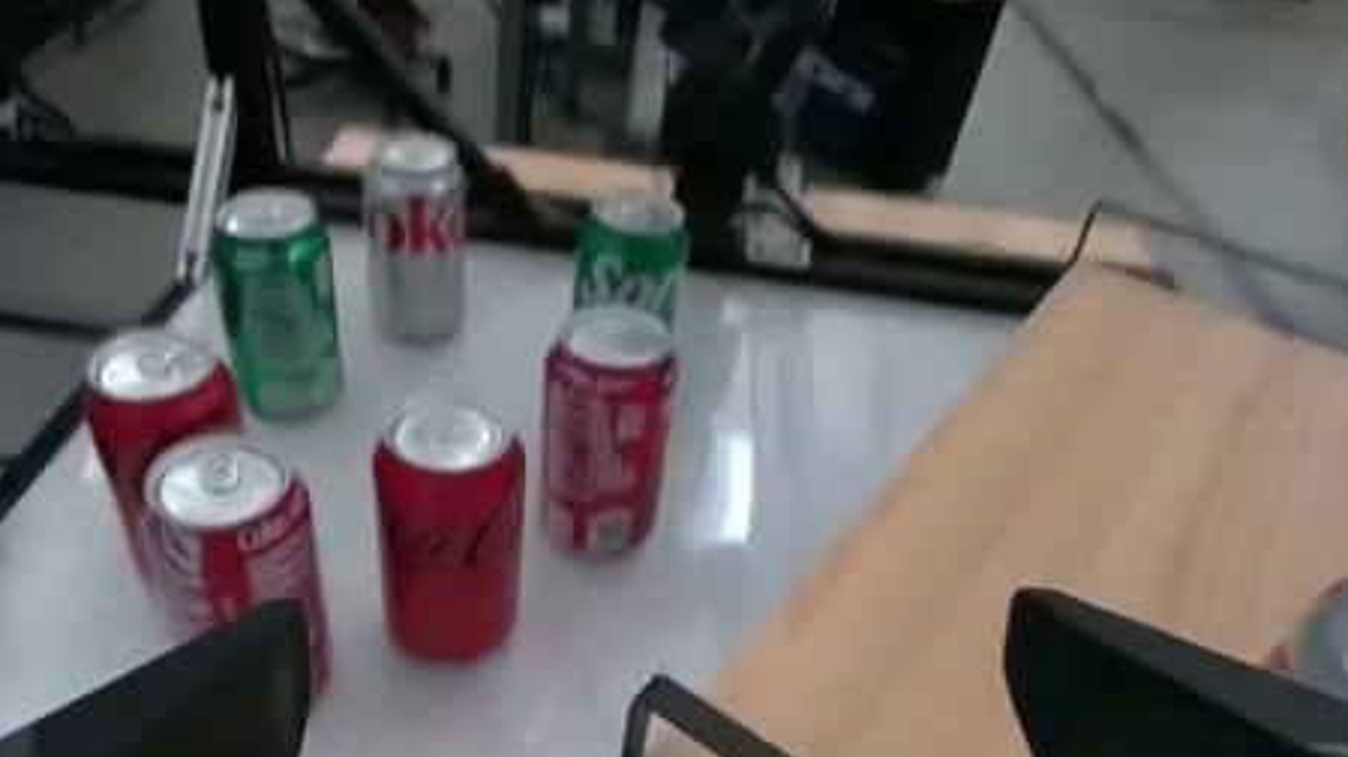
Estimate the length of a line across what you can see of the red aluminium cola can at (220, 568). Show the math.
Physical span ≈ 6.0 cm
Edge pixels: (154, 577), (315, 556)
Apparent span = √((315 - 154)² + (577 - 556)²) = 162 px
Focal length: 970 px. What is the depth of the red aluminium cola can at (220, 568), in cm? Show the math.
Distance = focal length · physical span / apparent span = 970 · 6.0 / 162 = 35.9 cm
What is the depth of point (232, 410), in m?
0.431
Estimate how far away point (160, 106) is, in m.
2.989
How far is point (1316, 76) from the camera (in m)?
3.951
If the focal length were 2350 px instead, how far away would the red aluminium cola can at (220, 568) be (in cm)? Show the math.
Distance = focal length · physical span / apparent span = 2350 · 6.0 / 162 = 87.0 cm
